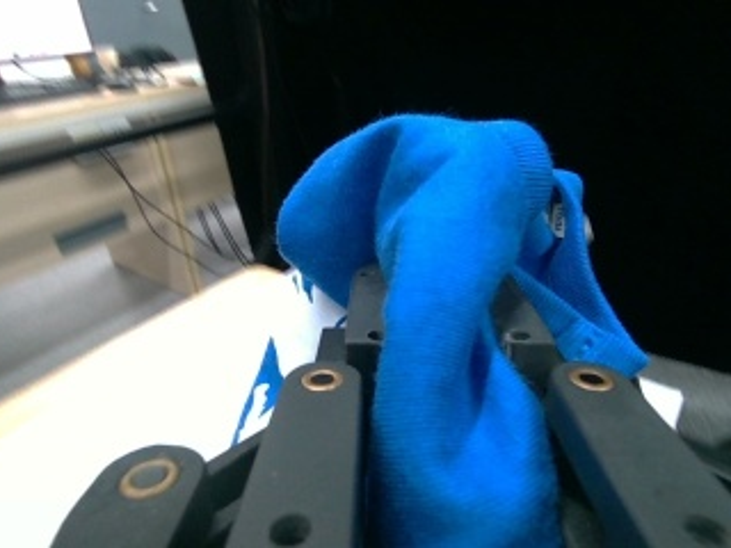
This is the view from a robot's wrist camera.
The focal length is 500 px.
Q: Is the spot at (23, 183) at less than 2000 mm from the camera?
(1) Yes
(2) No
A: (1) Yes
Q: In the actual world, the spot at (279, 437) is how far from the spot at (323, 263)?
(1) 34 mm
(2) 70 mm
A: (2) 70 mm
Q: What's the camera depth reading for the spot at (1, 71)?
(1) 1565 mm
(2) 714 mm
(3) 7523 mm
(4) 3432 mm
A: (1) 1565 mm
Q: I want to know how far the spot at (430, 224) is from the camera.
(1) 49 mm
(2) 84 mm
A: (2) 84 mm
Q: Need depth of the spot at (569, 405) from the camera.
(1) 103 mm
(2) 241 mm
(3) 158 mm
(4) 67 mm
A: (4) 67 mm
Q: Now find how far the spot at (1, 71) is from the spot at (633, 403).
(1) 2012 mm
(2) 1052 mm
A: (1) 2012 mm
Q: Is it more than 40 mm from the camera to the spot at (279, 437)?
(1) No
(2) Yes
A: (2) Yes
